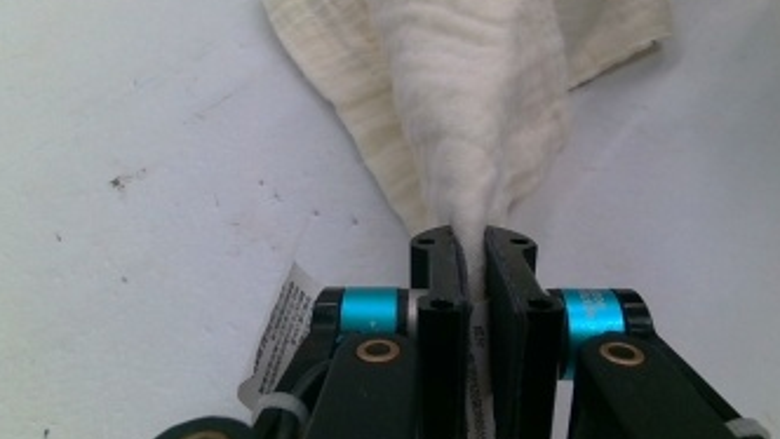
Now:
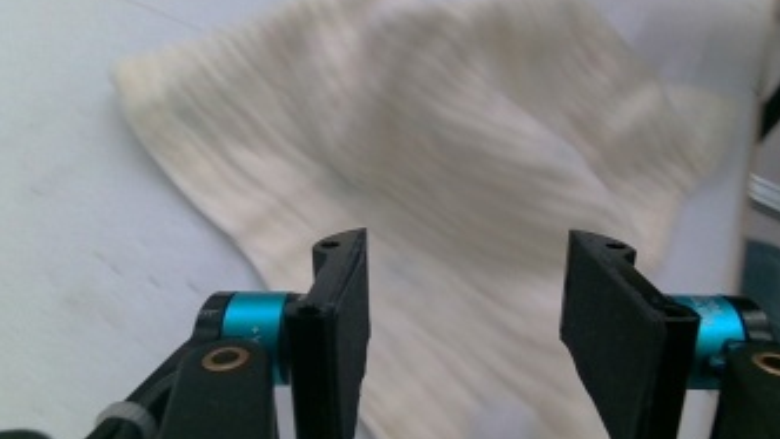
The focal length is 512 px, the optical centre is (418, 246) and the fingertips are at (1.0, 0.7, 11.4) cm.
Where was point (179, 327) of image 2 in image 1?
[337, 257]
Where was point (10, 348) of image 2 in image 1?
[179, 263]
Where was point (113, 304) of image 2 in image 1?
[275, 228]
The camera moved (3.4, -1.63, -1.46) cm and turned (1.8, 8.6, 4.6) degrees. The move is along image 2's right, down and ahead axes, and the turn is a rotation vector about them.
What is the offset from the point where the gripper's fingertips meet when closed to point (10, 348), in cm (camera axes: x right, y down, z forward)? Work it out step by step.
In image 1: (179, 263)
Lens distortion: small
Corrected for the turn = (179, 263) rotated by (-1.8, -8.6, -4.6) degrees = (80, 305)
Shift in x = 80 - 10 = 70 px
Pixels from centre = 80 - 418 = -338 px
Depth = (focal length * move right - pixels from centre * move ahead) / shift = (512 * 3.4 - (-338) * (-1.46)) / 70 = (1740.8 - 493.48) / 70 = 1247.32 / 70 = 17.8 cm
Right of the camera: about -14.4 cm
Down from the camera: about 3.6 cm
From the fingertips = (right, down, depth) - fingertips = (-14.4, 3.6, 17.8) - (1.0, 0.7, 11.4) = (-15.4, 2.9, 6.4) cm
If I closed now, would that point be between the fingertips? no
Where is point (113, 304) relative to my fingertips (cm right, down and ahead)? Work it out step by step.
In image 1: (275, 228)
Lens distortion: small
Corrected for the turn = (275, 228) rotated by (-1.8, -8.6, -4.6) degrees = (188, 259)
Shift in x = 188 - 113 = 75 px
Pixels from centre = 188 - 418 = -230 px
Depth = (focal length * move right - pixels from centre * move ahead) / shift = (512 * 3.4 - (-230) * (-1.46)) / 75 = (1740.8 - 335.8) / 75 = 1405 / 75 = 18.7 cm
Right of the camera = (x - centre x) * depth / focal length = (113 - 418) * 18.7 / 512 = -11.1 cm
Down from the camera = (y - centre y) * depth / focal length = (304 - 246) * 18.7 / 512 = 2.1 cm
From the fingertips = (right, down, depth) - fingertips = (-11.1, 2.1, 18.7) - (1.0, 0.7, 11.4) = (-12.1, 1.4, 7.3) cm
If I closed now, would that point be between the fingertips? no
